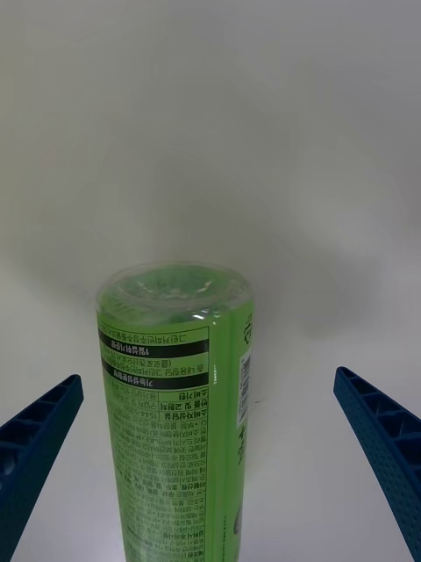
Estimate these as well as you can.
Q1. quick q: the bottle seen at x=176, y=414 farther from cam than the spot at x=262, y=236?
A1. Nope.

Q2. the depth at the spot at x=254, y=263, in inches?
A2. 6.4 in.

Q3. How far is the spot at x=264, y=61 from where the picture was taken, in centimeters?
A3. 13.6 cm.

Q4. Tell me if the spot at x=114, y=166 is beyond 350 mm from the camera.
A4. Nope.

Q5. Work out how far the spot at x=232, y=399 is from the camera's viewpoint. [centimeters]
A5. 13.0 cm.

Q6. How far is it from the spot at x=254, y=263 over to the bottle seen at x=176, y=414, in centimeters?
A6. 7.6 cm.

